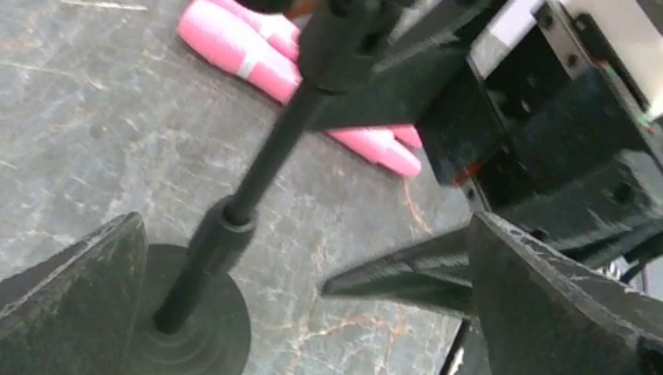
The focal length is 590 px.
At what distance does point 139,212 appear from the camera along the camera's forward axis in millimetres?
399

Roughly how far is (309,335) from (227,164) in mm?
141

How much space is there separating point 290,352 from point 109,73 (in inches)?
9.77

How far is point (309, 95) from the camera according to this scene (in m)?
0.187

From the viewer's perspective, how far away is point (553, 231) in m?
0.205

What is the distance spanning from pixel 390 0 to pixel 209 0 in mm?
386

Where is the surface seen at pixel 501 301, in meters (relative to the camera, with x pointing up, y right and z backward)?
(-0.023, 0.035, -0.125)

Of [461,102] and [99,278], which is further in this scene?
[461,102]

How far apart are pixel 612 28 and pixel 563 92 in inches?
1.14

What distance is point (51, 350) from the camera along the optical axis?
96mm

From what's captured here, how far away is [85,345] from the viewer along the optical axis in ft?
0.363

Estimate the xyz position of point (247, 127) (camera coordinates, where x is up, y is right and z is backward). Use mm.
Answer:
(50, -69, -480)

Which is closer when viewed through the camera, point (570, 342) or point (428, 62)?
point (570, 342)

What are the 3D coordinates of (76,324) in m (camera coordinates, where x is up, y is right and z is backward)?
(-0.024, -0.046, -0.105)

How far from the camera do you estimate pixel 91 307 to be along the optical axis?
0.112 meters

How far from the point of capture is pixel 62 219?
14.67 inches

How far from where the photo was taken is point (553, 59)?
0.786ft

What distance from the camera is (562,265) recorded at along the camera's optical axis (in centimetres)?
10.9

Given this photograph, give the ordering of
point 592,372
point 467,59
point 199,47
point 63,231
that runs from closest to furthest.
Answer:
point 592,372 → point 467,59 → point 63,231 → point 199,47

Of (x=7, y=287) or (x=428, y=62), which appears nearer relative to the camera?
(x=7, y=287)

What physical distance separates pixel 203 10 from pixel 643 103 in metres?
0.357

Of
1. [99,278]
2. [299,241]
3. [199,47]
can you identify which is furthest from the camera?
[199,47]

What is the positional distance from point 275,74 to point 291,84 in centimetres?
1.6
